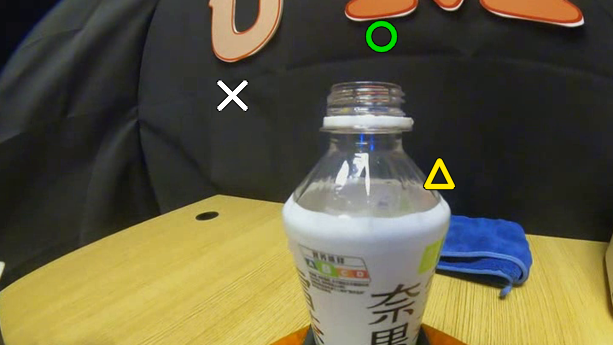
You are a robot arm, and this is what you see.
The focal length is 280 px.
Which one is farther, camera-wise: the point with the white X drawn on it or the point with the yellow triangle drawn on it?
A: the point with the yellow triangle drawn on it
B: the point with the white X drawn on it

B

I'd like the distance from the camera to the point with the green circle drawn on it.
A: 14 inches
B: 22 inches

A

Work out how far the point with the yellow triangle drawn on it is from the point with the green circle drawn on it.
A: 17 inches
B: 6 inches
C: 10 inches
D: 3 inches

C

